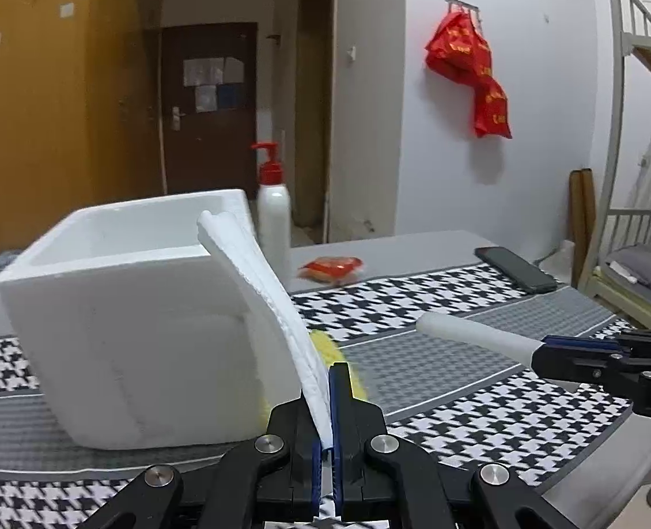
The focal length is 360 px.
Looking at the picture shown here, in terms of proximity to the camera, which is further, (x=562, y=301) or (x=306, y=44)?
(x=306, y=44)

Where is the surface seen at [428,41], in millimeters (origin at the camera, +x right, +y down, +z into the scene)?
(437, -953, 1252)

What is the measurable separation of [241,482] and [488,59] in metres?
1.688

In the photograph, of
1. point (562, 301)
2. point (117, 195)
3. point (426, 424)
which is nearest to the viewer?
point (426, 424)

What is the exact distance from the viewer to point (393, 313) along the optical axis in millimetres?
435

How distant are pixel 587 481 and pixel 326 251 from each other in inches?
20.07

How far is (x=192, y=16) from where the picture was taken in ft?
9.473

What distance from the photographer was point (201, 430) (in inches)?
9.27

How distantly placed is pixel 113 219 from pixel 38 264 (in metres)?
0.119

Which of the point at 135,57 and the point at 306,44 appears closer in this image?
the point at 135,57

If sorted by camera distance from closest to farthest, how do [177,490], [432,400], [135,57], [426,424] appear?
[177,490] < [426,424] < [432,400] < [135,57]

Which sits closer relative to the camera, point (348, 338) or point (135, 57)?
point (348, 338)

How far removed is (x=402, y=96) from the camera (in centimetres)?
133.8

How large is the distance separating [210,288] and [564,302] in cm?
51.3

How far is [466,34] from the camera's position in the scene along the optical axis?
3.885 feet

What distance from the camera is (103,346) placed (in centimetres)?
18.6

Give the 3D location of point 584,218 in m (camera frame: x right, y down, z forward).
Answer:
(1.736, -0.334, 1.909)

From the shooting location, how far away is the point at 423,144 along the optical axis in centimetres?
144.7

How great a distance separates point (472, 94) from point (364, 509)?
1.736 meters

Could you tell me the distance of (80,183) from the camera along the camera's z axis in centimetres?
113.1

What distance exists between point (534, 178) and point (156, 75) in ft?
11.232

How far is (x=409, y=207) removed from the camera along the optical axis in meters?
1.551

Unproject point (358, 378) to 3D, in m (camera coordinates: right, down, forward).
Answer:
(0.032, 0.108, 0.326)
